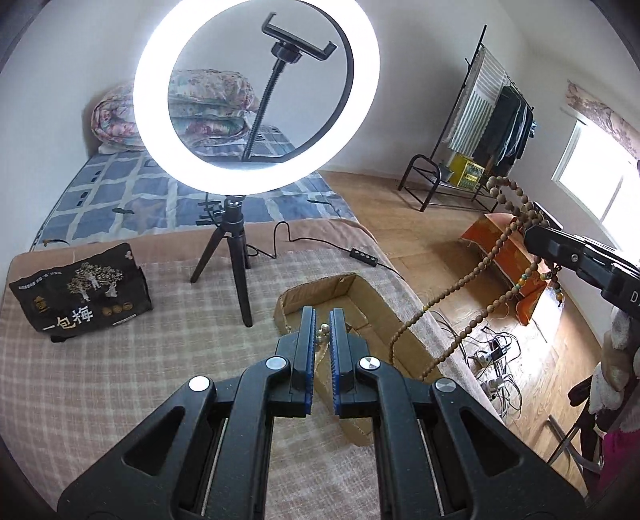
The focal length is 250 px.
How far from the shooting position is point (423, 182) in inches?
89.48

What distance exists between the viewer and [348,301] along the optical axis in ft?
1.536

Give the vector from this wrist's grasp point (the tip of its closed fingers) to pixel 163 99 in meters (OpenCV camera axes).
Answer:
(-0.128, -0.160, 0.011)

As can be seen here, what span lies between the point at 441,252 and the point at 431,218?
45.2 centimetres

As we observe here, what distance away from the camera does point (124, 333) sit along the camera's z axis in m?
0.282

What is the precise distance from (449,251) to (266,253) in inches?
53.23

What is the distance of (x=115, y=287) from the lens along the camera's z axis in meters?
0.257

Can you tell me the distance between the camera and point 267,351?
1.158ft

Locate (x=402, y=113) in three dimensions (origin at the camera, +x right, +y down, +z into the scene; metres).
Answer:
(0.672, -1.139, 1.717)

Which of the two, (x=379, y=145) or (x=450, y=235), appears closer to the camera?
(x=450, y=235)

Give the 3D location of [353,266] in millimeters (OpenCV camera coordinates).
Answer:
(73, 32, 557)

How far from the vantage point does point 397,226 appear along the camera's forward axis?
4.935ft

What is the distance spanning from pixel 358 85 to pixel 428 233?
149.9 centimetres

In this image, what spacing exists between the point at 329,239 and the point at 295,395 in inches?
21.47

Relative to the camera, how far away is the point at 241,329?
0.368 meters

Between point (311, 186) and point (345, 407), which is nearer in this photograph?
point (345, 407)

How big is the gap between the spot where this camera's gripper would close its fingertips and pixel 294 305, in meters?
0.286

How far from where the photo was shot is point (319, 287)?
418mm

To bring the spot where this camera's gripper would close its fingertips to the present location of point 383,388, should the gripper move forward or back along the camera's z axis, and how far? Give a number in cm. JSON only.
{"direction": "back", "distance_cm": 6.5}

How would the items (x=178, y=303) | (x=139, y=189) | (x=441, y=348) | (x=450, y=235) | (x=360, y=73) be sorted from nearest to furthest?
(x=360, y=73) < (x=178, y=303) < (x=441, y=348) < (x=139, y=189) < (x=450, y=235)

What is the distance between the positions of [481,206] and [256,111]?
288.8 cm

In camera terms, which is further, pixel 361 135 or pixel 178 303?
pixel 361 135

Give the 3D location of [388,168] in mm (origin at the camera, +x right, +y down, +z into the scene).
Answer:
(612, -758, 2083)

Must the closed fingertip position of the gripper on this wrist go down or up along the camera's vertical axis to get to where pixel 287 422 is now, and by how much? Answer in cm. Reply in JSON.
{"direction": "down", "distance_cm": 19.5}

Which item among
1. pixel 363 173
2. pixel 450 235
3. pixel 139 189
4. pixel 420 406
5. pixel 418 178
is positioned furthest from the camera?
pixel 418 178

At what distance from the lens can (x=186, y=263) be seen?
1.402 ft

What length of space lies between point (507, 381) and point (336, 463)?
3.352 ft
